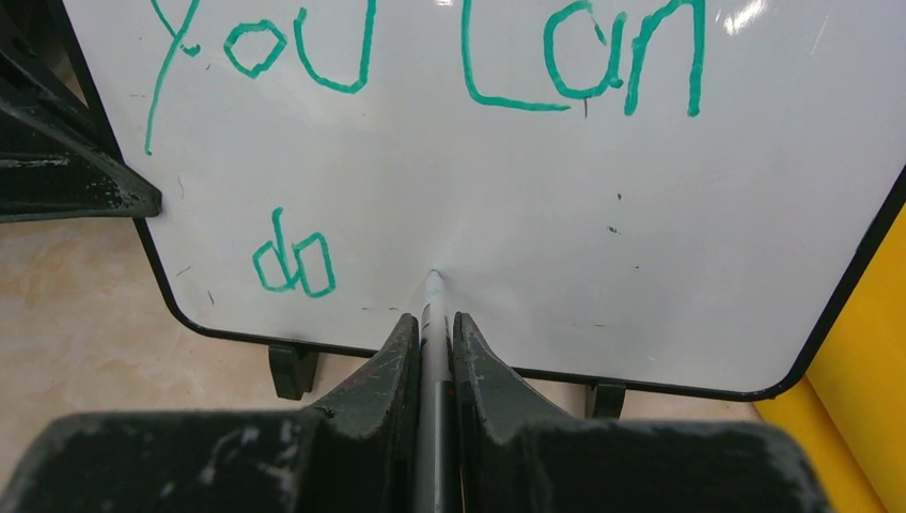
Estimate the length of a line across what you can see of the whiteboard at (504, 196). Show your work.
Physical span ≈ 28.6 cm
Edge pixels: (163, 196), (886, 196)
Span in pixels = 886 - 163 = 723 px
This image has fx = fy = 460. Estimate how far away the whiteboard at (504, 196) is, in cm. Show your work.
Depth = focal length · physical span / span in pixels = 460 · 28.6 / 723 = 18.2 cm
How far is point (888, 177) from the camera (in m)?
0.156
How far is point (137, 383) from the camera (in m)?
0.253
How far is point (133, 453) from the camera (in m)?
0.032
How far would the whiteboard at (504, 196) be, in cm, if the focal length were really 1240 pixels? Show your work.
Depth = focal length · physical span / span in pixels = 1240 · 28.6 / 723 = 49.1 cm
